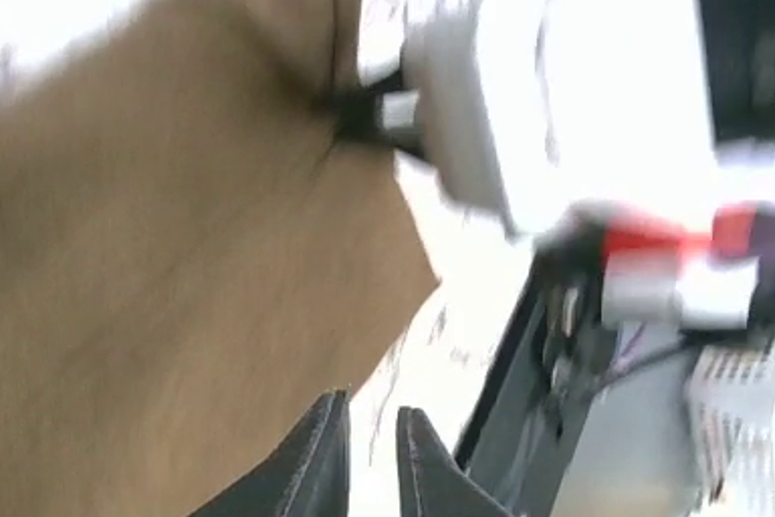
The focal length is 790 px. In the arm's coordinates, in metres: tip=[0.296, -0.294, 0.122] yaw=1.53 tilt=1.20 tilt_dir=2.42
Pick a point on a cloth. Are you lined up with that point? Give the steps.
Cloth: pixel (69, 314)
Where the gripper would land if lowered straight down: (36, 383)
Offset right in the picture ≈ 0.010 m
Offset up in the picture ≈ 0.017 m
Picture right, in the arm's axes = (cos(yaw), sin(yaw)) = (cos(1.53), sin(1.53)) = (0.041, 0.999)
Picture up, in the arm's axes = (-sin(yaw), cos(yaw)) = (-0.999, 0.041)
Move = offset right * picture right + offset up * picture up = 0.010 * (0.041, 0.999) + 0.017 * (-0.999, 0.041) = (-0.017, 0.011) m
New position = tip + move = (0.296, -0.294) + (-0.017, 0.011) = (0.279, -0.283) m
Length of the move = sqrt((-0.017)^2 + 0.011^2) = 0.02025 m
Lined up (within 0.02 m)? 0.02025 >= 0.02, so no
